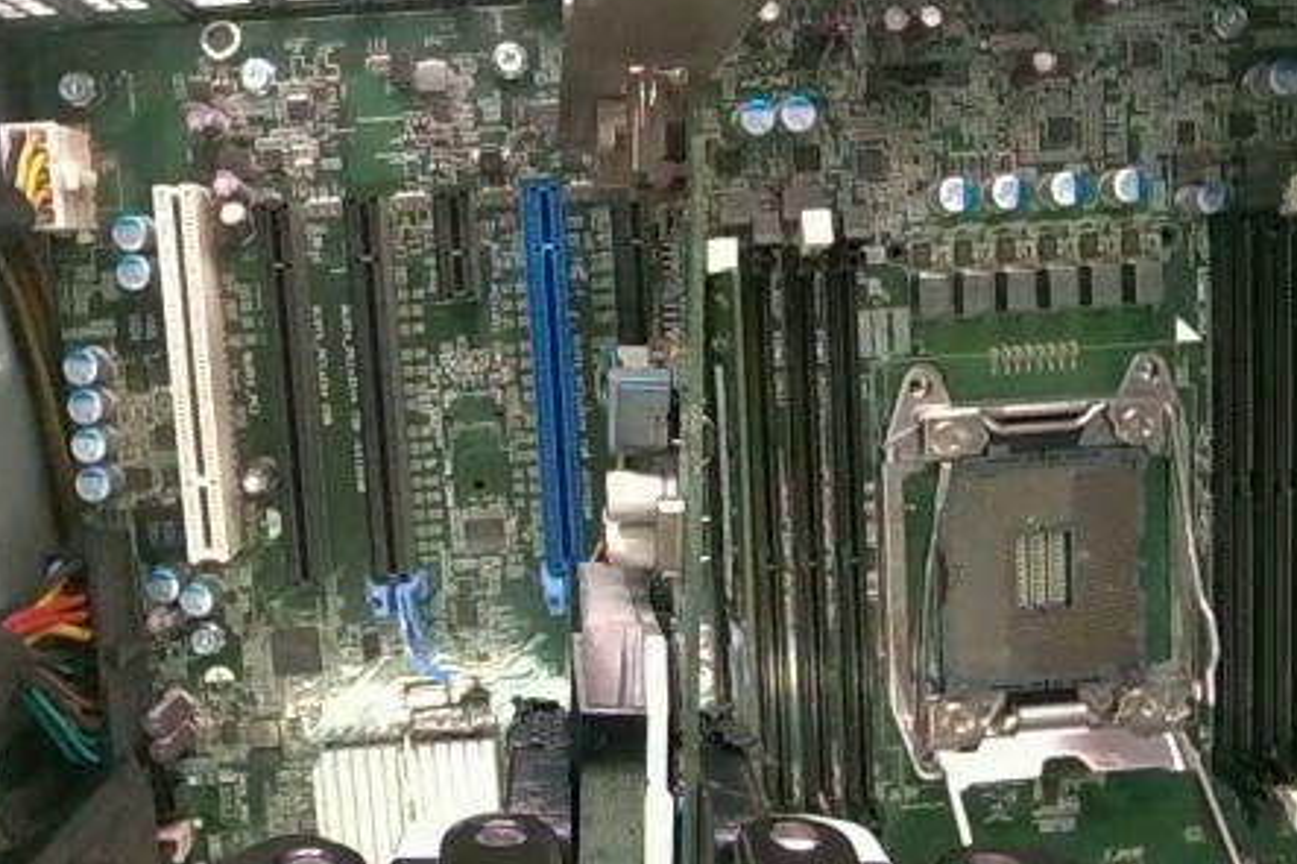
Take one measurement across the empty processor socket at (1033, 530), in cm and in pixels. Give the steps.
Physical size ≈ 8.2 cm
Endpoints: (1018, 400), (1058, 731)
Size in the image = √((1058 - 1018)² + (731 - 400)²) = 333 px
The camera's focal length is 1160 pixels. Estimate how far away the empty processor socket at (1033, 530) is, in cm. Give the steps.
Distance = focal length · physical size / size in the image = 1160 · 8.2 / 333 = 28.6 cm
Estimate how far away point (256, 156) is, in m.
0.27
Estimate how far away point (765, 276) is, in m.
0.27
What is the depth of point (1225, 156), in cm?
27.5
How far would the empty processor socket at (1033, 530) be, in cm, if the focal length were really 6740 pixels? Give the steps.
Distance = focal length · physical size / size in the image = 6740 · 8.2 / 333 = 166.0 cm
